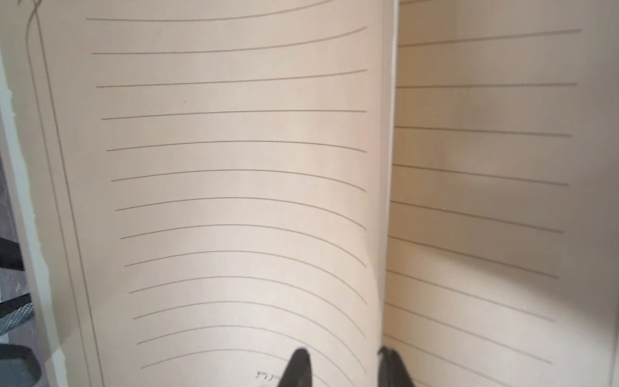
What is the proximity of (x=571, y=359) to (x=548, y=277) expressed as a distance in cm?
2.1

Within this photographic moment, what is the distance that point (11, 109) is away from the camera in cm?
14.2

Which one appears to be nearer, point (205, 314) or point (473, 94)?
point (473, 94)

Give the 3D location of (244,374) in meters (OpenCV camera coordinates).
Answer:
(-0.027, 0.072, 0.170)

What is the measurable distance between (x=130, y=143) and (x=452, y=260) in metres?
0.126

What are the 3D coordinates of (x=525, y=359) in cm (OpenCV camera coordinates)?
(6.2, 4.4, 10.4)

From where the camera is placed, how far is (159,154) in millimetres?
150

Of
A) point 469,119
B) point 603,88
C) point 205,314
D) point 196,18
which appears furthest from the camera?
point 205,314

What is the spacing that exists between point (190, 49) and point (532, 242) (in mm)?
130

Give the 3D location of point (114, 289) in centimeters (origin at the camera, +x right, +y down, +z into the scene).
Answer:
(-8.0, 3.6, 16.4)

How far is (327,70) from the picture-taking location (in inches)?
4.81

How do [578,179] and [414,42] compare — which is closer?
[578,179]

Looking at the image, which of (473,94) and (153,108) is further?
(153,108)

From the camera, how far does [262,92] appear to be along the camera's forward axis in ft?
0.447

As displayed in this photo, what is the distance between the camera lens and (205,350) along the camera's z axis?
0.566 ft

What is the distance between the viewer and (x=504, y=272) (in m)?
0.102

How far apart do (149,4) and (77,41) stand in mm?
29

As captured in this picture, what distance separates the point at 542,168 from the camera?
0.090m

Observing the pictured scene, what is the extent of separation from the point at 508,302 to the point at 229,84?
0.383 ft

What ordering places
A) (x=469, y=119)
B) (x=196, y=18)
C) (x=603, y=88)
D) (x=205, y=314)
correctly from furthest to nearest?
(x=205, y=314), (x=196, y=18), (x=469, y=119), (x=603, y=88)

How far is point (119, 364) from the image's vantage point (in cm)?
17.2

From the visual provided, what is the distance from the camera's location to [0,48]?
0.446 feet

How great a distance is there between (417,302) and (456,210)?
0.113ft
